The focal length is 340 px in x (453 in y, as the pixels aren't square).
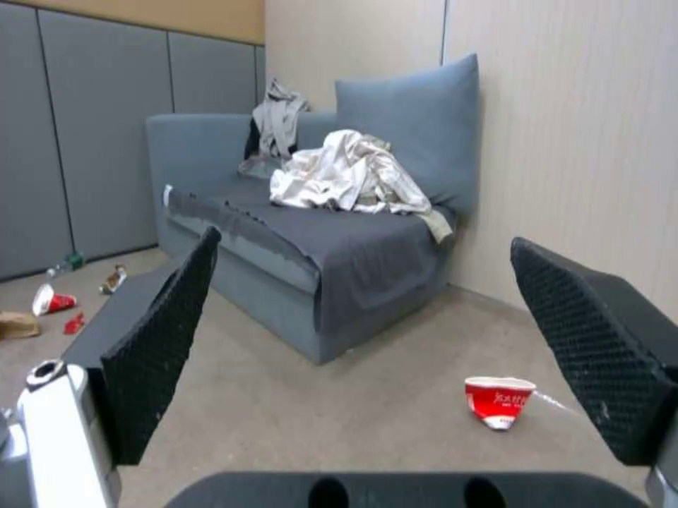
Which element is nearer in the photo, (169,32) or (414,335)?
(414,335)

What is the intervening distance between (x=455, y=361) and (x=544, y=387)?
234 mm

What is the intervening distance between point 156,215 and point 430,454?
65.00 inches

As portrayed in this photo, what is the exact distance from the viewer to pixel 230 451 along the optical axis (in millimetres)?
739

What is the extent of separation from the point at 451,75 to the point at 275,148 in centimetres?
97.5

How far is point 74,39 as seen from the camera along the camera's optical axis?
151.6 cm

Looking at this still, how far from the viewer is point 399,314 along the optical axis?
118.9 centimetres

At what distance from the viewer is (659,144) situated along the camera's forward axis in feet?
3.125

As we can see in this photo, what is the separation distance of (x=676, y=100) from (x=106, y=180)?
2209 mm

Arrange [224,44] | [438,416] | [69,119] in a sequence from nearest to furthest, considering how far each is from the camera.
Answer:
[438,416]
[69,119]
[224,44]

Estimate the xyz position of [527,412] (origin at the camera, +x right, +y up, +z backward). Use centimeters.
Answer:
(46.2, -27.8, -83.4)

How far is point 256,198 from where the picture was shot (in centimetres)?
133.9

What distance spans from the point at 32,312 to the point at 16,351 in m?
0.273

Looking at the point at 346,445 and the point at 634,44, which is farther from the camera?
the point at 634,44

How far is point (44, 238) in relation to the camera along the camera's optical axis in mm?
1575

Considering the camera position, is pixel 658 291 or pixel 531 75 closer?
pixel 658 291

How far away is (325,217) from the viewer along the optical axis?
3.697 feet

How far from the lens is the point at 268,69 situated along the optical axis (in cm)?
211.0

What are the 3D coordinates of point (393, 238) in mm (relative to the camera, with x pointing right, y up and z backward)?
(166, 52, -1064)

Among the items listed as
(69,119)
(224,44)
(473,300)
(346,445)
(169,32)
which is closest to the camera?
(346,445)

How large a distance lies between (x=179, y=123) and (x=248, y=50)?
601mm

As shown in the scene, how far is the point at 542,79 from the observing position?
44.21 inches

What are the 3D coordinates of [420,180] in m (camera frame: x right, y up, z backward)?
(0.310, 0.227, -1.304)
